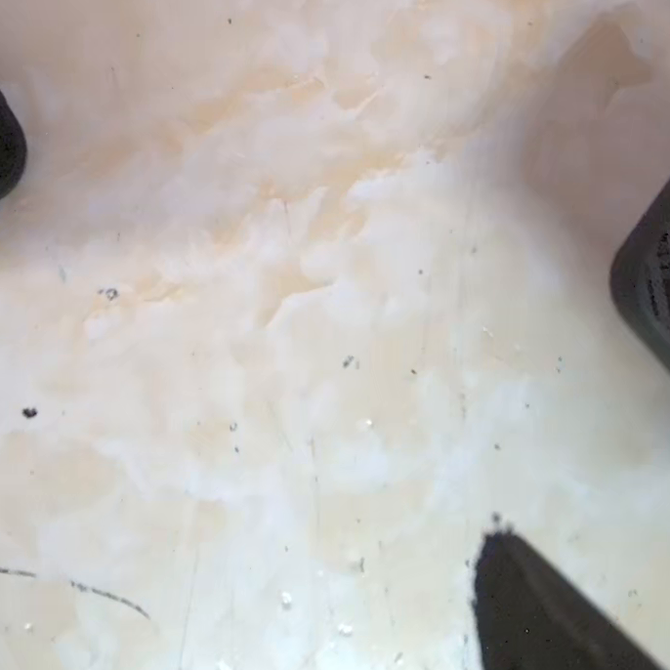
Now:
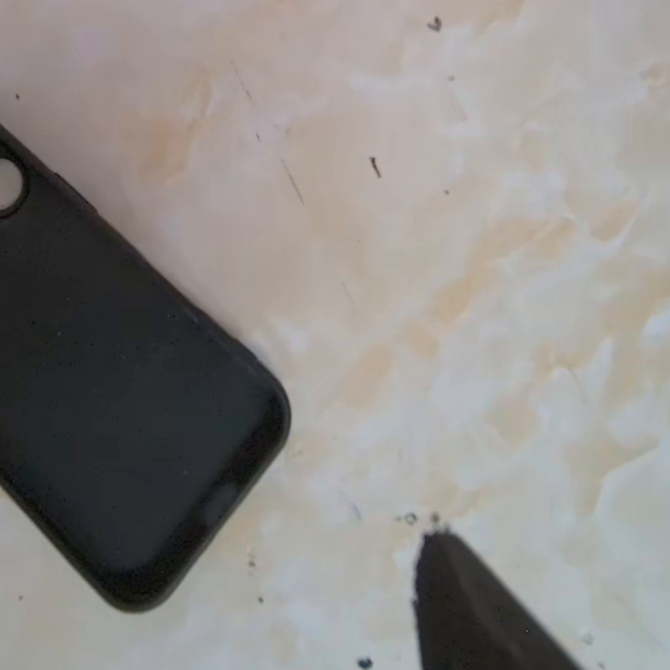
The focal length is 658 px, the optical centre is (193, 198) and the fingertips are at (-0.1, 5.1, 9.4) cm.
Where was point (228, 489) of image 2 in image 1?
out of view
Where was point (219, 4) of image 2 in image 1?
out of view
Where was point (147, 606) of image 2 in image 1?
out of view
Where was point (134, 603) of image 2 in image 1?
out of view
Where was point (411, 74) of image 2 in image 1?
out of view
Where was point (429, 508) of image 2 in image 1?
[131, 288]
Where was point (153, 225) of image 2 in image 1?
out of view
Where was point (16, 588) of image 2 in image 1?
out of view
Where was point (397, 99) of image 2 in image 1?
out of view
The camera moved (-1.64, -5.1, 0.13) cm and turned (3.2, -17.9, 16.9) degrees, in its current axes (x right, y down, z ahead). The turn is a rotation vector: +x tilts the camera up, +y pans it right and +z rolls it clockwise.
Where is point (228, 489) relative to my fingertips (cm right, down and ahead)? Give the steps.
Same point in image 1: out of view, so can't triangulate
Depth ≈ 19.0 cm
Right of the camera ≈ 1.0 cm
Down from the camera ≈ 7.9 cm
From the fingertips = (right, down, depth) − fingertips = (1.0, 7.9, 19.0) − (-0.1, 5.1, 9.4) = (1.1, 2.8, 9.6) cm
Between the fingers? no
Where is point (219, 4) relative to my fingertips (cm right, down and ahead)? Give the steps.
Same point in image 1: out of view, so can't triangulate
Depth ≈ 22.3 cm
Right of the camera ≈ 0.9 cm
Down from the camera ≈ -6.1 cm
From the fingertips = (right, down, depth) − fingertips = (0.9, -6.1, 22.3) − (-0.1, 5.1, 9.4) = (1.0, -11.2, 12.9) cm
Between the fingers? no
